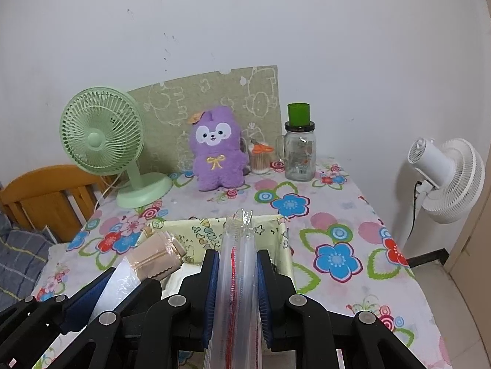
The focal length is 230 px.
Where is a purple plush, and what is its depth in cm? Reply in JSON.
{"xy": [220, 161], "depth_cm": 53.7}
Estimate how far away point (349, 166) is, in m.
0.67
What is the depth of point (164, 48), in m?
0.50
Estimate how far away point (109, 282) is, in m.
0.12
